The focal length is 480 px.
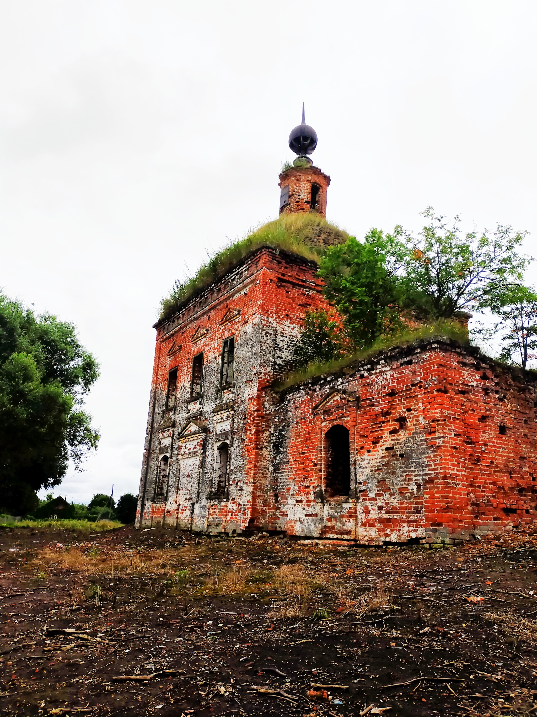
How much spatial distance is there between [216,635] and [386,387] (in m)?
5.73

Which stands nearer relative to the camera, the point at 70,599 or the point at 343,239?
the point at 70,599

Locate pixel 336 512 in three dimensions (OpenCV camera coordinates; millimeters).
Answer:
(1389, 3142, 9711)

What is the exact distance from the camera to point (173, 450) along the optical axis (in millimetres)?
16953

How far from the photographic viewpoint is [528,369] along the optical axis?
995cm

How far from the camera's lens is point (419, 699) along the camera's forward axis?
316 centimetres

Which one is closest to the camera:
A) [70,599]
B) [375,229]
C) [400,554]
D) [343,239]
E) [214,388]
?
[70,599]

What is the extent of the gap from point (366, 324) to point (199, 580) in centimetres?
778

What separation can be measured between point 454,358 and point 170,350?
42.6 feet

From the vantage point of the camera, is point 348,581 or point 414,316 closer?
point 348,581

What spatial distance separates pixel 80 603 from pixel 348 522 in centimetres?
519

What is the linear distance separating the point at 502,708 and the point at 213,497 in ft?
37.3

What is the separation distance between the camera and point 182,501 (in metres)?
15.4

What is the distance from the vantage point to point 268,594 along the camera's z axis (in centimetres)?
614

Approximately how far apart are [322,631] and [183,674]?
1405 millimetres

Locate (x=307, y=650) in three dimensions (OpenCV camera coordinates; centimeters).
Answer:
(34, 249, 407)

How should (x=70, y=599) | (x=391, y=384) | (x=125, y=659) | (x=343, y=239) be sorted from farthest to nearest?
(x=343, y=239), (x=391, y=384), (x=70, y=599), (x=125, y=659)

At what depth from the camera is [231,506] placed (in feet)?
41.8

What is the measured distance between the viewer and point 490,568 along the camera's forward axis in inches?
238

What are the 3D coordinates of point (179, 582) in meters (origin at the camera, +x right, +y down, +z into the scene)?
(-1.33, 3.35, 7.12)

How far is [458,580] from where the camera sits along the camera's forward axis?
18.5 feet

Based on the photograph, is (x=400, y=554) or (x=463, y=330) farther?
(x=463, y=330)

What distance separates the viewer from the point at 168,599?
608 cm
